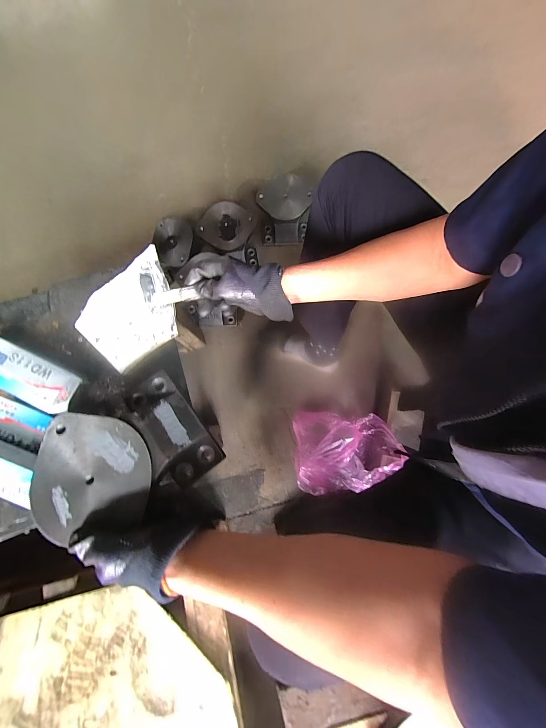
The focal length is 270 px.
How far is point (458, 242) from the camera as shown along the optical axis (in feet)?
0.876

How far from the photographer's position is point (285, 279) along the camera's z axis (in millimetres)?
331

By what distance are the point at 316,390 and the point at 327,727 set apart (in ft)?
1.915

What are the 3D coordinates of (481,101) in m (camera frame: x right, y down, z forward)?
(0.813, -1.025, 1.039)

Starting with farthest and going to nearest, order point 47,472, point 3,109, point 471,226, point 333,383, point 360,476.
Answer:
point 3,109 > point 333,383 > point 360,476 > point 47,472 > point 471,226

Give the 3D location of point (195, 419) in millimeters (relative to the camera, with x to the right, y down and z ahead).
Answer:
(-97, 71, 336)

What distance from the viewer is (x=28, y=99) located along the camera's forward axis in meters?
1.193

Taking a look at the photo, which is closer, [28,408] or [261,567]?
[261,567]

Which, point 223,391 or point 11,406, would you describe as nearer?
point 11,406

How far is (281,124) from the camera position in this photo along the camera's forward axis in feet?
3.744

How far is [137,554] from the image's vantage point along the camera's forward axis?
242mm

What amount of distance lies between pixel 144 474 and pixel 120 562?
0.260 ft

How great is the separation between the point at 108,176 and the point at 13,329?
83.6 cm

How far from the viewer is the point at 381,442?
63.7 centimetres

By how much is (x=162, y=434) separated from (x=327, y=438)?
401mm

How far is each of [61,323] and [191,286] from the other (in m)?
0.234

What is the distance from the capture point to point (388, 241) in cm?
31.3

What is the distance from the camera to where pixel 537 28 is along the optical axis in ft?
3.554

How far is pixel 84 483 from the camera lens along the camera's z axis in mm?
294

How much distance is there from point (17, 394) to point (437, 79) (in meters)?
1.685

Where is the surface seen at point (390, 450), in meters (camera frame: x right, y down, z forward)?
(0.272, 0.200, 0.616)

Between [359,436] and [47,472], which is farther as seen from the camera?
[359,436]

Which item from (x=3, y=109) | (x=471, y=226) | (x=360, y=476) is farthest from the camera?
(x=3, y=109)
